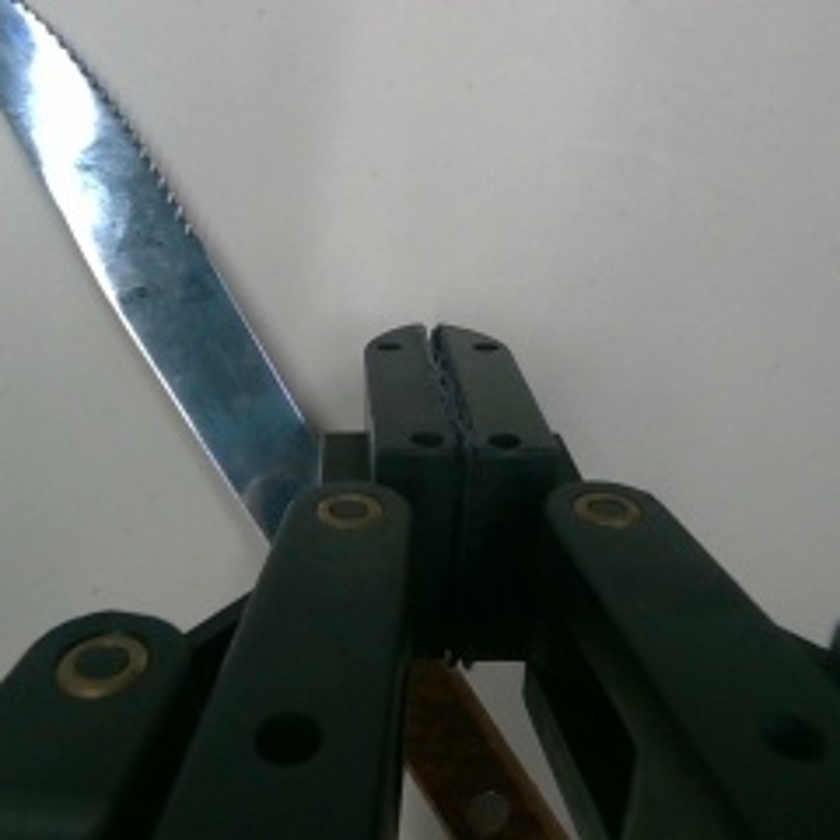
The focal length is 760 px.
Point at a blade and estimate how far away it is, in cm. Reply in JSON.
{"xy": [145, 253], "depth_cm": 11.0}
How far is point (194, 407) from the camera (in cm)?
11.1
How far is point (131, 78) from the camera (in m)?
0.110
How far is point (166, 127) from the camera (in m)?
0.110
